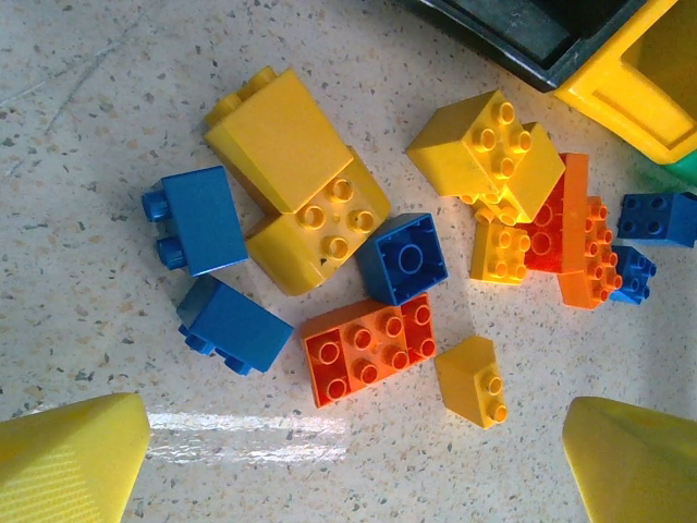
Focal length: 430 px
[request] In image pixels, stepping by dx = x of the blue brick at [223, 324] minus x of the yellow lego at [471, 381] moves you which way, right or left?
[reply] Left
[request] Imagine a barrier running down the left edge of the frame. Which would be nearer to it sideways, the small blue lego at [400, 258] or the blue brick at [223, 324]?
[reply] The blue brick
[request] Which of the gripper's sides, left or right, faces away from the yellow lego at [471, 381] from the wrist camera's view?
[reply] Left
